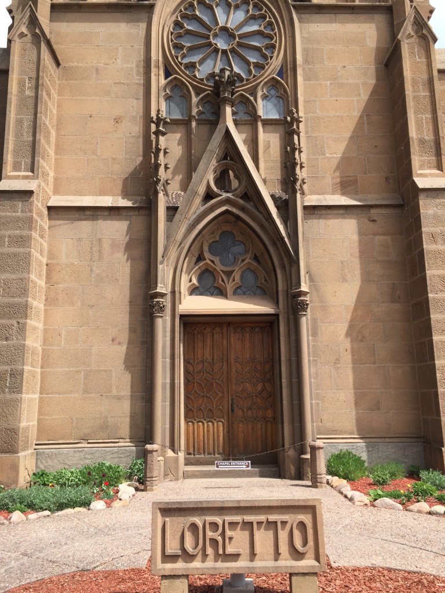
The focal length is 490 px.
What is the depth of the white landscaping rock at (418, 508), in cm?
686.7
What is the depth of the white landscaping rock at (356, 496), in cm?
726.2
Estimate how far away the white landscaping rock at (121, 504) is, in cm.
714.1
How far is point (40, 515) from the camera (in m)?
6.859
